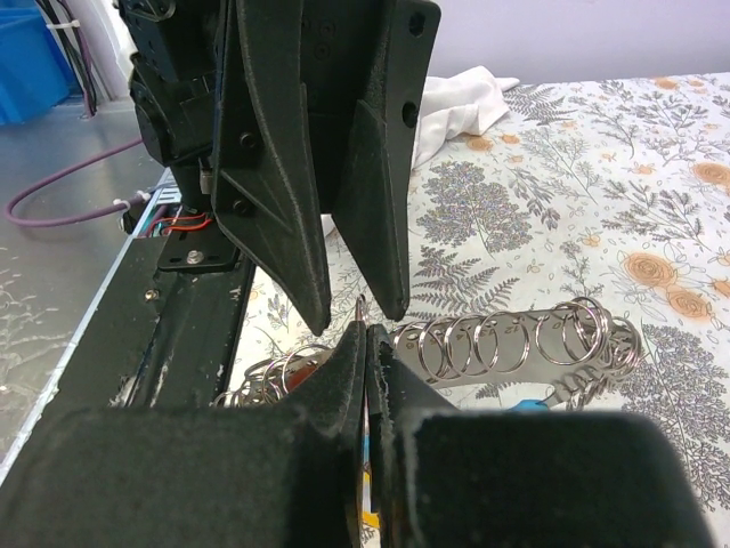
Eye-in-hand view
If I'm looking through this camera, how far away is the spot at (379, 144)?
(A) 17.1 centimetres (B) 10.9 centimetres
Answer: A
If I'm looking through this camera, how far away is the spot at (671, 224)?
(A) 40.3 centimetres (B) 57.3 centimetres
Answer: A
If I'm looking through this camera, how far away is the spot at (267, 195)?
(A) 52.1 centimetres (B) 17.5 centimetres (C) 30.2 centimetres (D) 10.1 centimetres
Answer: B
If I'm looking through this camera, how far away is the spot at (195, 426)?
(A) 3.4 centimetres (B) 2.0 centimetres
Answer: A
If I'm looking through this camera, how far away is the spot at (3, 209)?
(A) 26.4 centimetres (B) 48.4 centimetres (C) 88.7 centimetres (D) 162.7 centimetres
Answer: B
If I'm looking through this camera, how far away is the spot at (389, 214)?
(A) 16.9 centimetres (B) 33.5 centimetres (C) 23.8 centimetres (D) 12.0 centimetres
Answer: A
